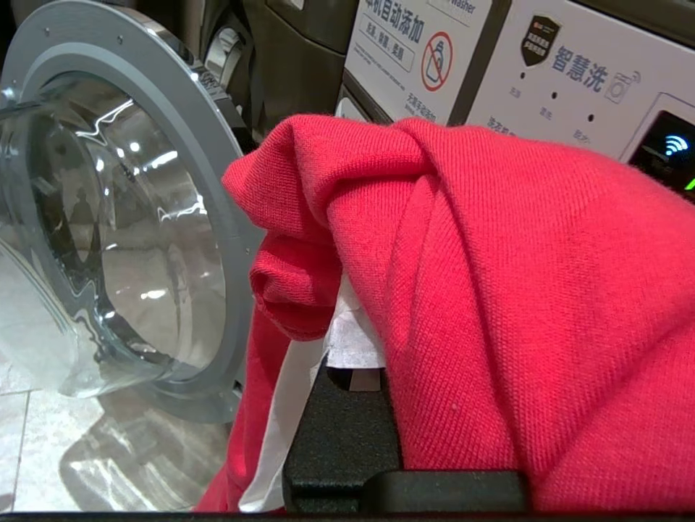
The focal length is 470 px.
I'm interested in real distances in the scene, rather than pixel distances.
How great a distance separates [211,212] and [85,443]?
824mm

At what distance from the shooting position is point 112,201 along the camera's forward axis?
48.5cm

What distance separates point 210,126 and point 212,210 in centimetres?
8.1

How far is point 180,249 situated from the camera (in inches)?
19.82

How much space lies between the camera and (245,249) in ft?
1.54

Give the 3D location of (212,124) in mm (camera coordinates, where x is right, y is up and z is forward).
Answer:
(-120, 122, 427)

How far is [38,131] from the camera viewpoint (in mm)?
515

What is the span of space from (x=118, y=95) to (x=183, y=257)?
17.2 cm

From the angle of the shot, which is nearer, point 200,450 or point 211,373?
point 211,373

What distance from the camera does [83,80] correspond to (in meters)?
0.51

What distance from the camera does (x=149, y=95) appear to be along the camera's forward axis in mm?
447

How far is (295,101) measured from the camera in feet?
1.82

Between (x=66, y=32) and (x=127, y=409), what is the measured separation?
86.3 centimetres

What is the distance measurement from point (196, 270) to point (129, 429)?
2.396 feet

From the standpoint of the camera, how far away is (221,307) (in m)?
0.53

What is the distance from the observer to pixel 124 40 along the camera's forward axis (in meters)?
0.44

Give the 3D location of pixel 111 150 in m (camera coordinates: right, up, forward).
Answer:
(-0.230, 0.108, 0.471)

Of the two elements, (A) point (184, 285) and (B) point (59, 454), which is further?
(B) point (59, 454)

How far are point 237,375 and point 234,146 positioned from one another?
281 millimetres

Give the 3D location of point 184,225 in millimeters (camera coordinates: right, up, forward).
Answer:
(-166, 37, 491)
